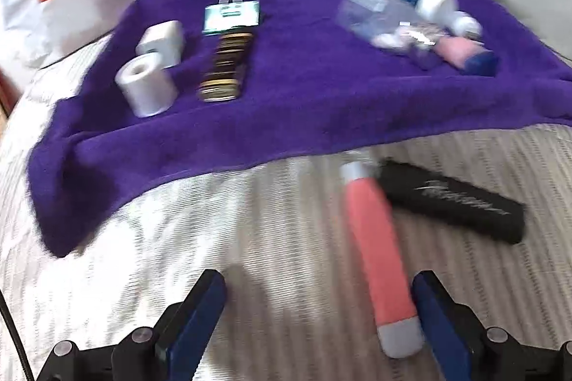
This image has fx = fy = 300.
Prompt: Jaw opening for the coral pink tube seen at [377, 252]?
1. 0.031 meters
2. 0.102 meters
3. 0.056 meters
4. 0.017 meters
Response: 4

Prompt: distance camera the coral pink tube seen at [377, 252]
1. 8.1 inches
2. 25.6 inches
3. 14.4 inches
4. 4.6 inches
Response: 4

